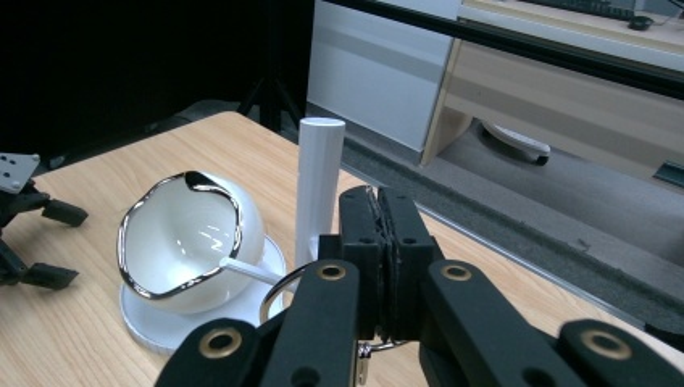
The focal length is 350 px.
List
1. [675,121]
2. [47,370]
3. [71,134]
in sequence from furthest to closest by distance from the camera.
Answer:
1. [71,134]
2. [675,121]
3. [47,370]

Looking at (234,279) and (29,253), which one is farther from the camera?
(29,253)

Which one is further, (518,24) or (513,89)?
(513,89)

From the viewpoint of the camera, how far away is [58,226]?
16.77 inches

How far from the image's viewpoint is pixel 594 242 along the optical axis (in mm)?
1416

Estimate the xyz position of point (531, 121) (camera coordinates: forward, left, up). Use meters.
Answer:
(1.348, -0.740, 0.282)

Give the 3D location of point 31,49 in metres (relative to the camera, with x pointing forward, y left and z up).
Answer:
(1.034, 0.918, 0.432)

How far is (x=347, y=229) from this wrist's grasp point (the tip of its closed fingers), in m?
0.026

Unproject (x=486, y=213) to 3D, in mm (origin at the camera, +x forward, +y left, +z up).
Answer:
(1506, -629, -83)

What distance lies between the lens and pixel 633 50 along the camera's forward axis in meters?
1.038

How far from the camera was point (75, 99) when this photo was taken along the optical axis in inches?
46.49

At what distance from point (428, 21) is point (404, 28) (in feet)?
1.335

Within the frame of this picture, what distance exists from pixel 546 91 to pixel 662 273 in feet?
2.715

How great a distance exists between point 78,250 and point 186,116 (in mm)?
1379

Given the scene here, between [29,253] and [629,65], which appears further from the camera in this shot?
[629,65]

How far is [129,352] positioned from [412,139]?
1.522 m

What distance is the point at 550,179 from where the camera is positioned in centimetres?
174.4

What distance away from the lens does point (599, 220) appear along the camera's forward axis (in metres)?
1.532

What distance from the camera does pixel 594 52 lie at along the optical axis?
1.003 metres

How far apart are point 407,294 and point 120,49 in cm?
148.6

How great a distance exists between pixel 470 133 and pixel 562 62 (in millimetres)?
1127

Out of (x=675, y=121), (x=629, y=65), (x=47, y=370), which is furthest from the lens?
(x=675, y=121)

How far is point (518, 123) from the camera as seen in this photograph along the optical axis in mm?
1380

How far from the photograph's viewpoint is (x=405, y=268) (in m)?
0.080

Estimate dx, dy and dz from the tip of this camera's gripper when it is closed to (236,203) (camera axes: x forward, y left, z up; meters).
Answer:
(0.205, 0.103, 0.000)

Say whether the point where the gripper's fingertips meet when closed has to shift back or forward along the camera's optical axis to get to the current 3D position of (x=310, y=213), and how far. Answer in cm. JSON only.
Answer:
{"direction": "forward", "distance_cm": 6.6}

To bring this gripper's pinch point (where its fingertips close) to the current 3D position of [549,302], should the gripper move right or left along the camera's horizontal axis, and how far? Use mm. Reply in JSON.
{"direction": "right", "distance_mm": 239}
